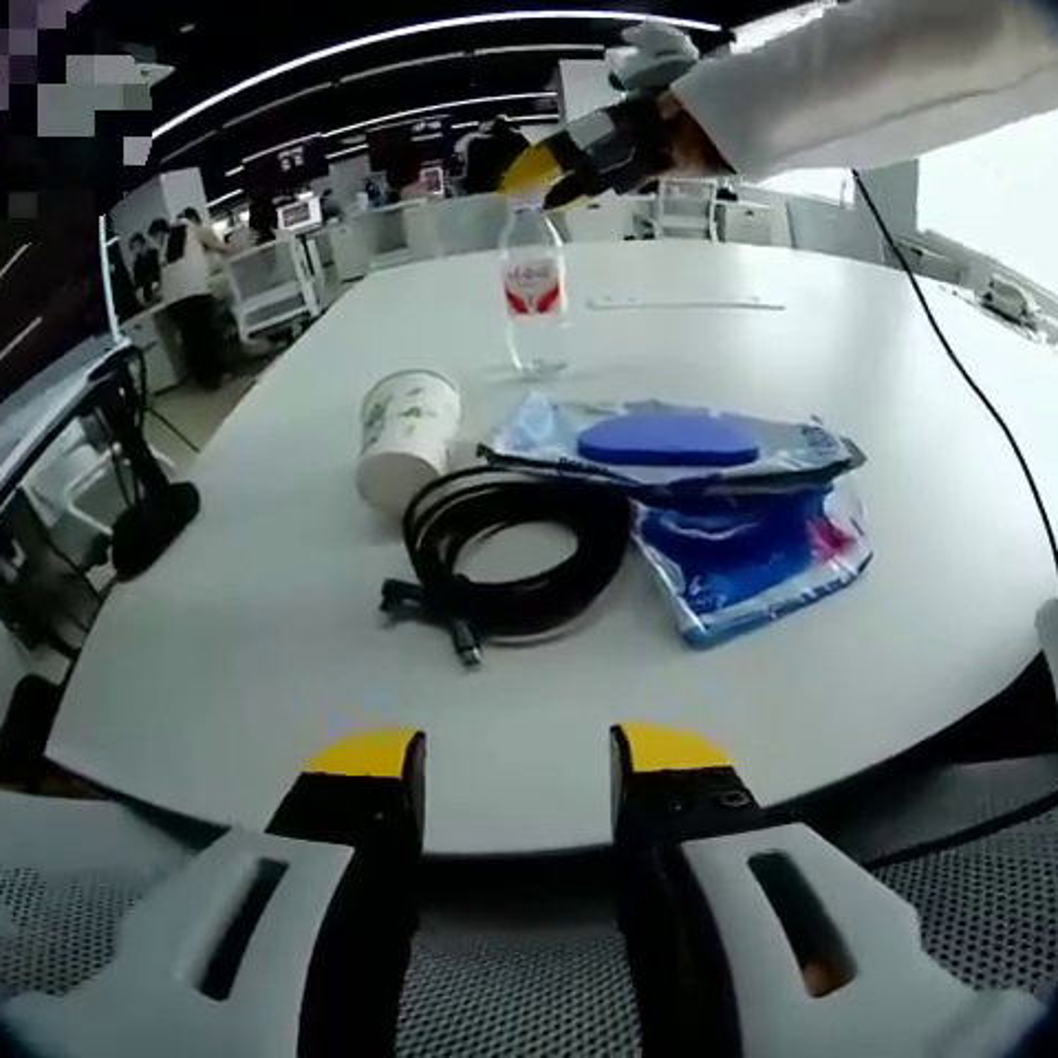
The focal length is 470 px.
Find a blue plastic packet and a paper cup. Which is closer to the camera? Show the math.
Blue plastic packet: pixel (737, 563), depth ≈ 21.7 cm
Paper cup: pixel (413, 406), depth ≈ 27.0 cm
Comparison: 21.7 < 27.0
Closer to the camera: blue plastic packet
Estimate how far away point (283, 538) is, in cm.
28.5
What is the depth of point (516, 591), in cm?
21.2
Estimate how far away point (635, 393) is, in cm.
37.2
